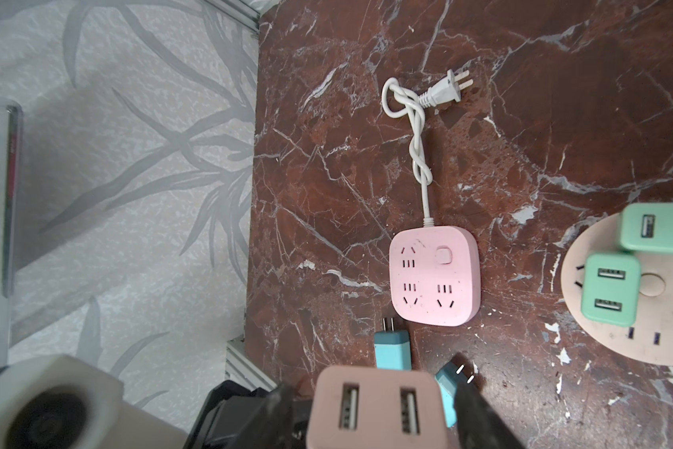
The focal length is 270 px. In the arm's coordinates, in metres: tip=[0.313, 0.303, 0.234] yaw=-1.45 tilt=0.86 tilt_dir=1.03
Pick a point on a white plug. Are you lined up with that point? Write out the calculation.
White plug: at (445, 92)
Spot straight below the gripper: (367, 394)
Offset right in the picture: about -0.064 m, ignoring height (the point only appears right of the landing spot because of the viewpoint)
Offset up in the picture: about 0.200 m
Picture right, in the arm's axes = (cos(yaw), sin(yaw)) = (cos(-1.45), sin(-1.45)) = (0.121, -0.993)
Picture up, in the arm's axes = (-sin(yaw), cos(yaw)) = (0.993, 0.121)
Move = offset right * picture right + offset up * picture up = -0.064 * (0.121, -0.993) + 0.200 * (0.993, 0.121) = (0.191, 0.088) m
New position = tip + move = (0.313, 0.303) + (0.191, 0.088) = (0.504, 0.391) m
Length of the move = sqrt(0.191^2 + 0.088^2) = 0.210 m
Lined up (within 0.02 m)? 0.210 >= 0.02, so no
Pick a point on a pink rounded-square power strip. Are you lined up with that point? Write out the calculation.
Pink rounded-square power strip: at (434, 276)
Spot straight below the gripper: (367, 394)
Offset right in the picture: about -0.076 m, ignoring height (the point only appears right of the landing spot because of the viewpoint)
Offset up in the picture: about 0.018 m
Picture right, in the arm's axes = (cos(yaw), sin(yaw)) = (cos(-1.45), sin(-1.45)) = (0.121, -0.993)
Picture up, in the arm's axes = (-sin(yaw), cos(yaw)) = (0.993, 0.121)
Move = offset right * picture right + offset up * picture up = -0.076 * (0.121, -0.993) + 0.018 * (0.993, 0.121) = (0.009, 0.078) m
New position = tip + move = (0.313, 0.303) + (0.009, 0.078) = (0.322, 0.381) m
Length of the move = sqrt(0.009^2 + 0.078^2) = 0.079 m
Lined up (within 0.02 m)? 0.079 >= 0.02, so no
